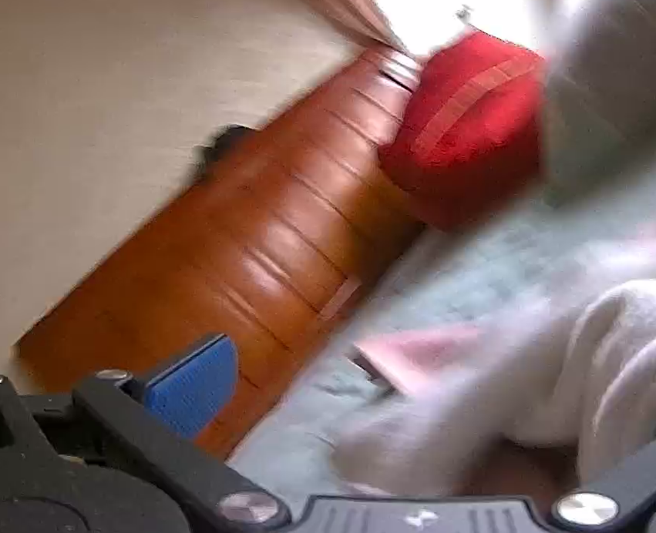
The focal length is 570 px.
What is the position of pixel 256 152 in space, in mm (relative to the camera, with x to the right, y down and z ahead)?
(-210, -322, 1612)

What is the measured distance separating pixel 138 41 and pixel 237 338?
0.981 m

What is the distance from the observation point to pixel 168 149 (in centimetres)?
157.2

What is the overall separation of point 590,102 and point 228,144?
113.6 centimetres

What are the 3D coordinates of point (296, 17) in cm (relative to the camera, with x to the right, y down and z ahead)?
(-13.0, -85.6, 185.7)

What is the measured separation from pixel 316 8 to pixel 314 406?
57.21 inches

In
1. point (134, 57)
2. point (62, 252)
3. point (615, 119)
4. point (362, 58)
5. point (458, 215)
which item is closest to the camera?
point (615, 119)

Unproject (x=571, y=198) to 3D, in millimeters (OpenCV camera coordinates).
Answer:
(334, -91, 734)

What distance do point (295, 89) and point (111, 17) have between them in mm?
666

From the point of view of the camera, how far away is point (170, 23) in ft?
5.571

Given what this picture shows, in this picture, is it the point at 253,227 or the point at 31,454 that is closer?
the point at 31,454

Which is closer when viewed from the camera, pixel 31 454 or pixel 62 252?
pixel 31 454

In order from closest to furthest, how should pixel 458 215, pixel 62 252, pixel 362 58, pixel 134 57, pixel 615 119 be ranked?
pixel 615 119
pixel 458 215
pixel 62 252
pixel 134 57
pixel 362 58

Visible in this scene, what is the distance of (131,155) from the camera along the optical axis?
153.6 centimetres

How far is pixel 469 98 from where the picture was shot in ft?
4.049

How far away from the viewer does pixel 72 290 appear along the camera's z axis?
1368mm

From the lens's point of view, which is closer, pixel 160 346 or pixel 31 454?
pixel 31 454

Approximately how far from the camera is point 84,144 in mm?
1505

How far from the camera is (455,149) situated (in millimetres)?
1160

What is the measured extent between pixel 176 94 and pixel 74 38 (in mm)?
404

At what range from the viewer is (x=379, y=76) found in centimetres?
181.9

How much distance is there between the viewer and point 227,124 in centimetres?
166.0

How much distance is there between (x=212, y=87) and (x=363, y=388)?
1183 millimetres
